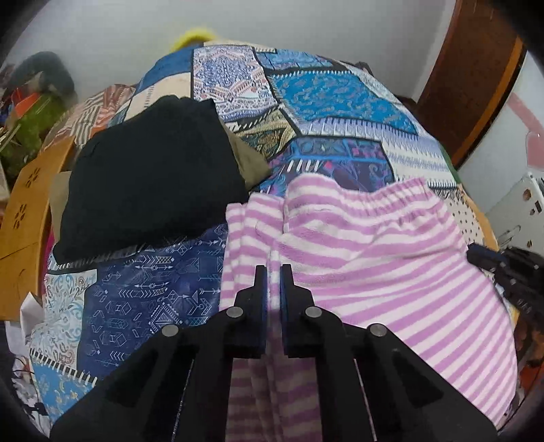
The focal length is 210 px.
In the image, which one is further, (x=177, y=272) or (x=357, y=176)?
(x=357, y=176)

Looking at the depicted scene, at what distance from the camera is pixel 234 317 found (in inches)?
3.02

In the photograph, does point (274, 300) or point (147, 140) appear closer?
point (274, 300)

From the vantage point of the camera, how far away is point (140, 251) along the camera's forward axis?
18.9 centimetres

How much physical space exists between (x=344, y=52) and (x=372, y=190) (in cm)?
157.7

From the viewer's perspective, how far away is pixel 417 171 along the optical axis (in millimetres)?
270

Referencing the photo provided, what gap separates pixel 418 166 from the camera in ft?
0.907

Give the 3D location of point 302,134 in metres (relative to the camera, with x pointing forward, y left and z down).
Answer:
(0.235, -0.036, -0.103)

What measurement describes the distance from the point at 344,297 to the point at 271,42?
4.837 feet

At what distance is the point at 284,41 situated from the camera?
3.282ft

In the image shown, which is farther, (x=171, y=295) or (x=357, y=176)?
(x=357, y=176)

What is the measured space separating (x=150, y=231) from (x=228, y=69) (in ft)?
1.320

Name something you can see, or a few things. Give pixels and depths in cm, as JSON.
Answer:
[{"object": "patchwork quilt", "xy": [340, 102], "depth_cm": 30.8}, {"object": "black garment", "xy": [153, 177], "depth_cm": 18.6}, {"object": "pants", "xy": [391, 265], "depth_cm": 13.1}]

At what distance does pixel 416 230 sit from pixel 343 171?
10.6 cm

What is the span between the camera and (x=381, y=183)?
0.758ft

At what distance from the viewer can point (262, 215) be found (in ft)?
0.506

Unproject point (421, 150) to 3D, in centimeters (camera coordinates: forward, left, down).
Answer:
(29.9, -27.4, -12.8)

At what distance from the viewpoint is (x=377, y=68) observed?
4.193 feet
